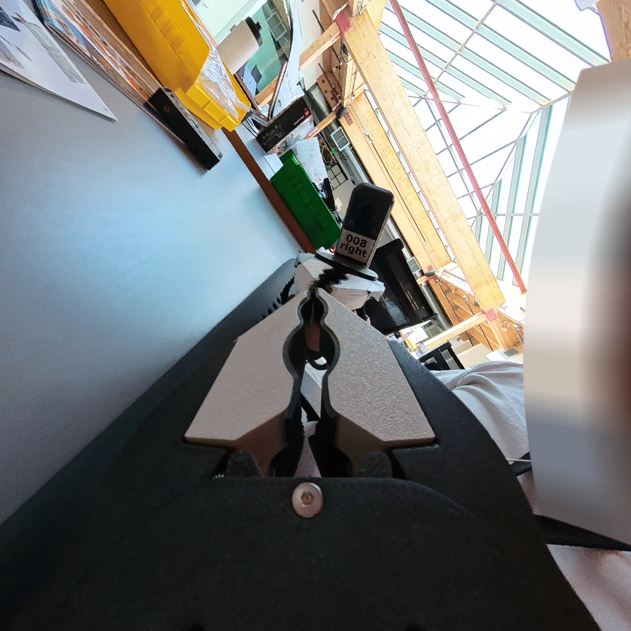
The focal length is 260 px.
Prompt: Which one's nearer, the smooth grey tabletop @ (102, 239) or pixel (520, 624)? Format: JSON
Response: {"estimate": "pixel (520, 624)"}

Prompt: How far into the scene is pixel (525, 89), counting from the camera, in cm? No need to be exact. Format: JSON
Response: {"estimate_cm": 478}

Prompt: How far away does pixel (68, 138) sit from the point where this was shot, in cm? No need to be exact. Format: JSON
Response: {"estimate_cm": 19}

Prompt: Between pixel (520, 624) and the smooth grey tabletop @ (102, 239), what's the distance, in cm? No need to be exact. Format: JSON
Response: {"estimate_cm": 23}

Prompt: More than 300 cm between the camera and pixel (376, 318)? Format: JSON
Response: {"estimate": false}

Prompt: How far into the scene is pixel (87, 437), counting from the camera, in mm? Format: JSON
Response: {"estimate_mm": 108}

